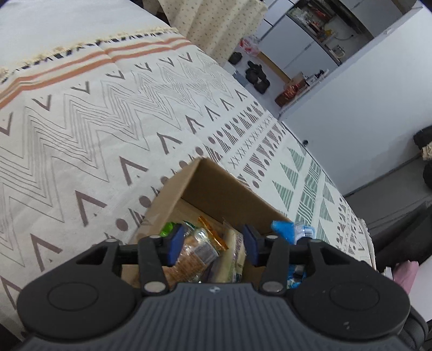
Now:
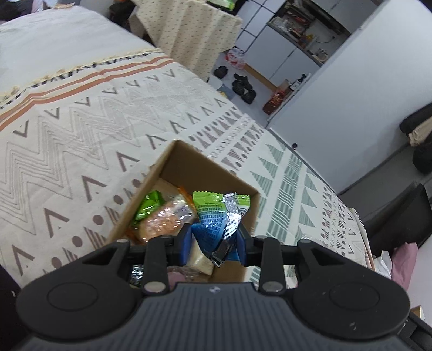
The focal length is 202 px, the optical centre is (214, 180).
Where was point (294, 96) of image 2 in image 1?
[310, 92]
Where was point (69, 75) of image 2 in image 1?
[67, 54]
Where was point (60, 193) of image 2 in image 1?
[49, 214]
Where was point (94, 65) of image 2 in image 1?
[98, 43]
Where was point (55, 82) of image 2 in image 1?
[50, 62]
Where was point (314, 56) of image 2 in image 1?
[332, 51]
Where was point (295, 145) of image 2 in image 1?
[306, 142]
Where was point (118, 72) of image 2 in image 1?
[126, 52]
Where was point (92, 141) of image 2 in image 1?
[89, 141]
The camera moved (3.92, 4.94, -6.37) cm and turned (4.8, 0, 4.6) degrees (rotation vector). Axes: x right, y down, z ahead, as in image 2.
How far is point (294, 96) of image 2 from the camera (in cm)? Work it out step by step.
Same point in image 1: (310, 92)
Lens distortion: too large to triangulate
Depth ≈ 142.7 cm
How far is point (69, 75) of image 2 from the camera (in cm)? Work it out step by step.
Same point in image 1: (67, 54)
Lens distortion: too large to triangulate
Depth ≈ 35.0 cm
